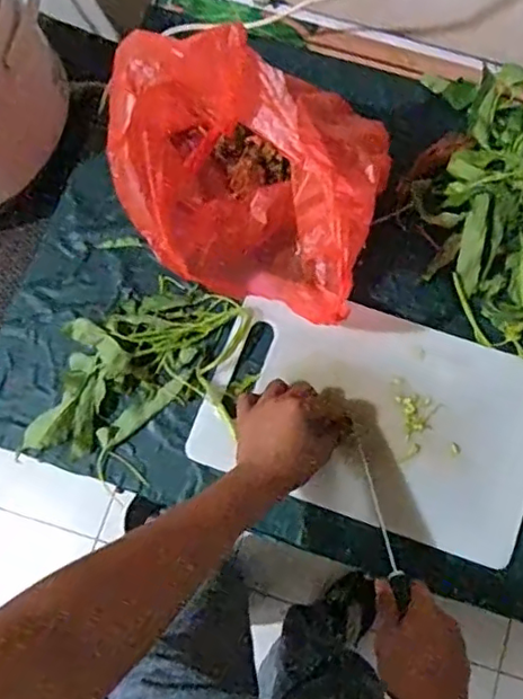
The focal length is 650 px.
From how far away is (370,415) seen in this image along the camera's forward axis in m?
0.708

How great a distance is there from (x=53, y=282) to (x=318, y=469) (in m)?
0.381

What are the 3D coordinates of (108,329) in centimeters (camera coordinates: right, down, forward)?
(-16.3, -2.1, 72.8)

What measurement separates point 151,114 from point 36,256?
0.293 metres

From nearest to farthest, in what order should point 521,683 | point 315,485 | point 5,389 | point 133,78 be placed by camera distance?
point 133,78, point 315,485, point 5,389, point 521,683

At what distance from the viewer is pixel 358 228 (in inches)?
27.52

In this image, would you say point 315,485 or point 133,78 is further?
point 315,485

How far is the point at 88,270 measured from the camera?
2.589 feet

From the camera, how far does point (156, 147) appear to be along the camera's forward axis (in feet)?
2.020

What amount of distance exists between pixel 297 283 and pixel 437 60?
346mm

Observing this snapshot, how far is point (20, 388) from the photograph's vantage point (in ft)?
2.488

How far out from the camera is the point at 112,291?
77.2 cm

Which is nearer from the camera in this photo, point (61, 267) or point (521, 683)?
point (61, 267)

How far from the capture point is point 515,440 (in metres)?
0.674

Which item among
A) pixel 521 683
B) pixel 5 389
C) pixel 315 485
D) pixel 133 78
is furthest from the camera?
pixel 521 683

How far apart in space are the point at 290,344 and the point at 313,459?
15.1 cm

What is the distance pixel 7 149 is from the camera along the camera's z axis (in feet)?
2.625

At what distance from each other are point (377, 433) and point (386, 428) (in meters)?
0.011

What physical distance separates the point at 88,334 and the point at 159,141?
0.769ft

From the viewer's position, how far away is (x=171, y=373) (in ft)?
2.422

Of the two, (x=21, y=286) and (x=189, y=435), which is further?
(x=21, y=286)

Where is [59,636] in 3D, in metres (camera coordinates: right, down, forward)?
(-0.127, 0.183, 0.426)

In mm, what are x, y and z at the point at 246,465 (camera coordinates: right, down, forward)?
(-13, 110, 620)
